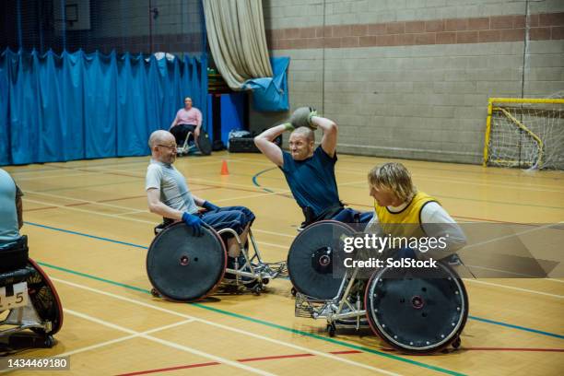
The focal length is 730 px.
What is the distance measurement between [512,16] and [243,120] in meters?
8.00

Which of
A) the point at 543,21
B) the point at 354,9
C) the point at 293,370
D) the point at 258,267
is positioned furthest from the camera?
the point at 354,9

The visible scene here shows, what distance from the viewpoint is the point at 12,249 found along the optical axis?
14.3ft

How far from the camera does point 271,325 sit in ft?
16.9

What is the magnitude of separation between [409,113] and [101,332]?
504 inches

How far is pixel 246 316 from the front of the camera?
537cm

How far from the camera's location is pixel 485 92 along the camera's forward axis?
1557cm

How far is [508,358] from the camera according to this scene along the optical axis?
4473mm

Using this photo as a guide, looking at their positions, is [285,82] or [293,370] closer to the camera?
[293,370]

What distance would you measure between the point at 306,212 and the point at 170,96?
520 inches

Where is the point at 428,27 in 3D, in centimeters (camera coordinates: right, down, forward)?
(329, -360, 1623)

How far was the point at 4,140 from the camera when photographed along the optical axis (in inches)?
604

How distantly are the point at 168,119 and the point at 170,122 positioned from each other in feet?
0.38

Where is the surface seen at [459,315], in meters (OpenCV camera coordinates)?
(1.08, 0.78, 4.42)

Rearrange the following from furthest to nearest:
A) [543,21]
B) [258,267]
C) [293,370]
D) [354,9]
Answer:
[354,9], [543,21], [258,267], [293,370]

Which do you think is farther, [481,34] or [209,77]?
[209,77]

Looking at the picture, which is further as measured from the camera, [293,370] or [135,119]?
[135,119]

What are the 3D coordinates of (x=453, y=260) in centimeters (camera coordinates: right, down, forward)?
(109, 46, 461)

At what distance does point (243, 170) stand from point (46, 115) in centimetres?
468

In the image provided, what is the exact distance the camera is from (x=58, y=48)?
16.2 m

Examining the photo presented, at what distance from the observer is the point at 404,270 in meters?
4.48

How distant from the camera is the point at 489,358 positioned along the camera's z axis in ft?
14.7

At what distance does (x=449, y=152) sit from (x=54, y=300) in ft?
42.0
